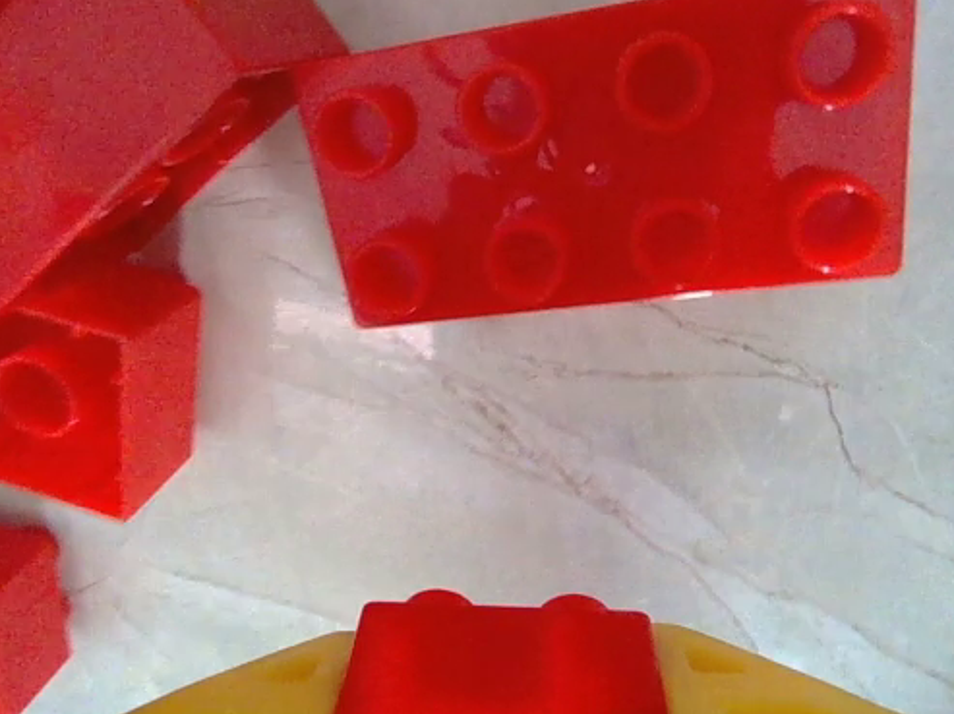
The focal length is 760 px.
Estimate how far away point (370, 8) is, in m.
0.097
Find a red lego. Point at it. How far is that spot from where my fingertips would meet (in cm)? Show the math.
Where the fingertips would meet: pixel (498, 672), depth ~ 9.3 cm
Red lego: pixel (703, 140), depth ~ 7.8 cm
Ahead = object depth - fingertip depth = 7.8 - 9.3 = -1.5 cm
Right of the fingertips ~ 2.1 cm
Down from the fingertips ~ -6.0 cm
Distance = sqrt(ahead**2 + right**2 + down**2) = sqrt((-1.5)**2 + 2.1**2 + (-6.0)**2) = 6.5 cm
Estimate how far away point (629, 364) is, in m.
0.112
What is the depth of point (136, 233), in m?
0.112
